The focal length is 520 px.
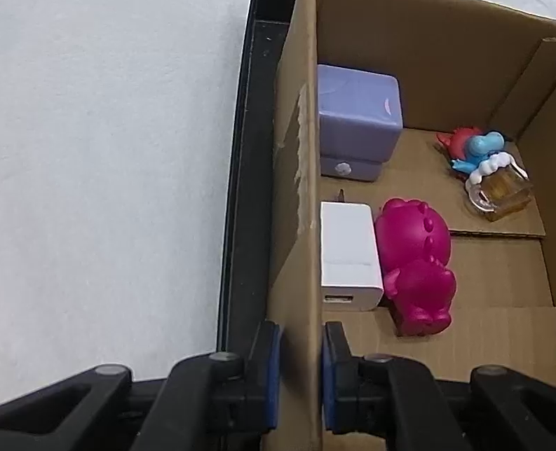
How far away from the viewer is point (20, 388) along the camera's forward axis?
208mm

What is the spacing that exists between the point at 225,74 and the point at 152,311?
15.0 centimetres

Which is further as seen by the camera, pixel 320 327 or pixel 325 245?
pixel 325 245

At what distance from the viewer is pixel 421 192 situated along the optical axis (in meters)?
0.273

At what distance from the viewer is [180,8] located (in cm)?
32.5

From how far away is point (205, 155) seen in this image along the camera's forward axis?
0.277m

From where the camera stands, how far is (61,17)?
308 mm

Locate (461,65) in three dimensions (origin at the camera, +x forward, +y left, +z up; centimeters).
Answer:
(25.3, -9.6, 8.4)

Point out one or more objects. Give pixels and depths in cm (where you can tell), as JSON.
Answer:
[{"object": "lilac cube", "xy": [360, 120], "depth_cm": 23.5}, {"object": "small red-and-blue toy", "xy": [472, 148], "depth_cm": 26.5}, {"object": "white charger", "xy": [348, 253], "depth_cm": 22.6}, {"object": "black tray", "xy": [244, 162]}, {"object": "little glass bottle", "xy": [500, 190]}]

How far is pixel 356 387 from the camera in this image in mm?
103

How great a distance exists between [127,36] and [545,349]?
303 mm

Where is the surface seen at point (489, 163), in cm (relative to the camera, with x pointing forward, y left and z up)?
(26.0, -11.2, 3.2)

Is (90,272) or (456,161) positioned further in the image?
(456,161)

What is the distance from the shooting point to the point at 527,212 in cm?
27.3

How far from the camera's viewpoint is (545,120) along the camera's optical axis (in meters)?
0.266

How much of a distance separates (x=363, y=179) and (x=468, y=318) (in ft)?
0.292

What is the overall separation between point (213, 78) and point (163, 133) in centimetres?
5.0

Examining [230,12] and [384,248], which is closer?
[384,248]
